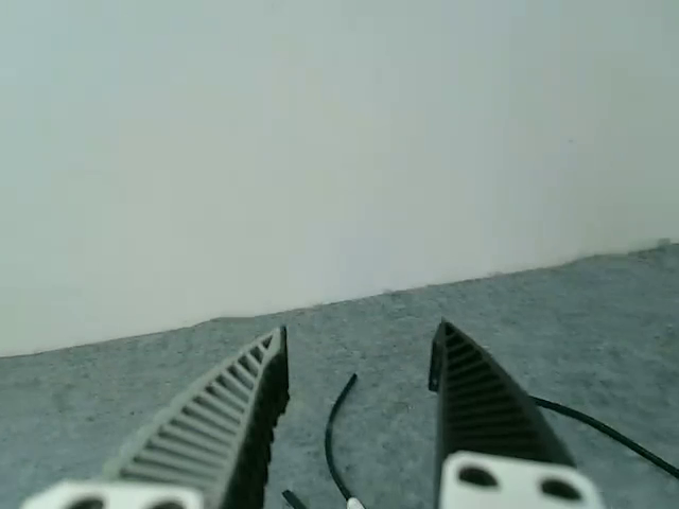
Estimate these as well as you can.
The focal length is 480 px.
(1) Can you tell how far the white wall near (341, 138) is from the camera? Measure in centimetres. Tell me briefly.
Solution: The distance between the lens and the white wall near (341, 138) is 45.0 cm.
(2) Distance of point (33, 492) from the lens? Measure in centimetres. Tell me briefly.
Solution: Point (33, 492) appears at a camera distance of 34.1 cm.
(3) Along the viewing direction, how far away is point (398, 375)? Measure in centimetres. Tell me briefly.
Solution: Measured from the camera, point (398, 375) is 39.2 cm away.
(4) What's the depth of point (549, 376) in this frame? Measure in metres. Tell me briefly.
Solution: In camera coordinates, point (549, 376) has a depth of 0.365 m.
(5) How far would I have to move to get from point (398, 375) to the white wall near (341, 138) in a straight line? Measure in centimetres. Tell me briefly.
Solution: The estimated distance from the white wall near (341, 138) to point (398, 375) is 22.2 cm.
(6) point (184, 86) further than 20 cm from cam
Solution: yep
